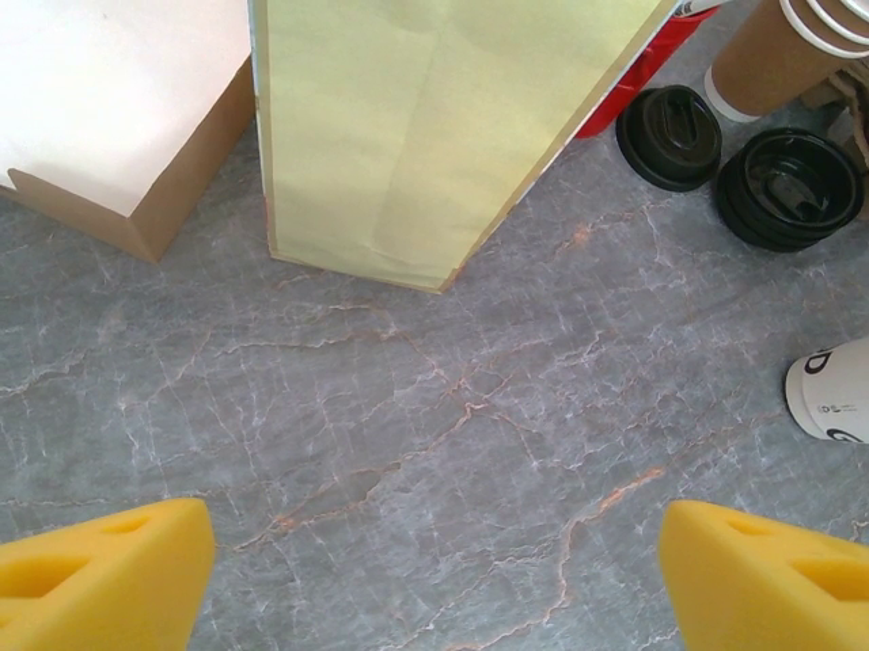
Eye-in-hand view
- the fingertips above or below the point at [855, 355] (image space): below
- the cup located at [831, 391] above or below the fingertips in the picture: above
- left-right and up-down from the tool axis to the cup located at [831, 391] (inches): right 10.4 / down 4.8
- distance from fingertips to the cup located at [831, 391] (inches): 14.7
